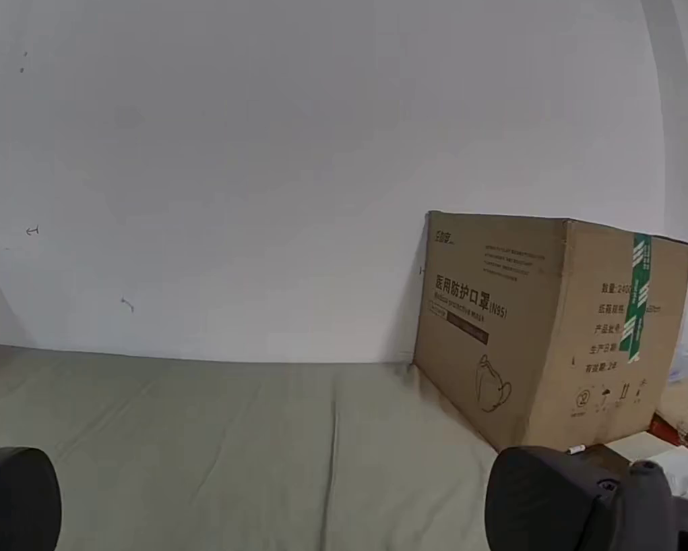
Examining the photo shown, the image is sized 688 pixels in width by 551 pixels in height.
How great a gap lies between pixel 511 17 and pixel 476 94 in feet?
1.326

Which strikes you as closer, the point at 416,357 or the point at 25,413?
the point at 25,413

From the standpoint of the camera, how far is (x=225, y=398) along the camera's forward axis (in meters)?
0.865

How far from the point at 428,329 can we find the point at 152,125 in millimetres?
1036

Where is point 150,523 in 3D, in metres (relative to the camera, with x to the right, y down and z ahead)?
(-0.265, 0.368, 0.434)

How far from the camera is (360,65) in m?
1.080

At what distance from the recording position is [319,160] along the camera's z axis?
1.100 metres

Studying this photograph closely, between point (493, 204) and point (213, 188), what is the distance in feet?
3.010

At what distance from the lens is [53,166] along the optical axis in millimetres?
896

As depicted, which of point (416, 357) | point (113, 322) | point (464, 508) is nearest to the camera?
point (464, 508)

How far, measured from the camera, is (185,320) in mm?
1076

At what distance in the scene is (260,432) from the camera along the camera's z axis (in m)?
0.742

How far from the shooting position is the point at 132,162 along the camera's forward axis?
3.159 feet

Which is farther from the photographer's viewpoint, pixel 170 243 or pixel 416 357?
pixel 416 357

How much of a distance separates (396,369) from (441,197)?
55.9 centimetres

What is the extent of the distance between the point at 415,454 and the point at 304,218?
709mm

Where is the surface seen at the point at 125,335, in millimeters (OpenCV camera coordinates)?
(-664, 189, 1035)

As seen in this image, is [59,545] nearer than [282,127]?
Yes

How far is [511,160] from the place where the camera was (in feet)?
4.096

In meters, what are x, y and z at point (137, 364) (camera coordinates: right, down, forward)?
(-0.588, 0.263, 0.977)

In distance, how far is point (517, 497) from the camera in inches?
3.01

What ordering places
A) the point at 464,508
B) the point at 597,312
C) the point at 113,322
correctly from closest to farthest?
the point at 464,508
the point at 597,312
the point at 113,322

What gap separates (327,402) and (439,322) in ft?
1.365
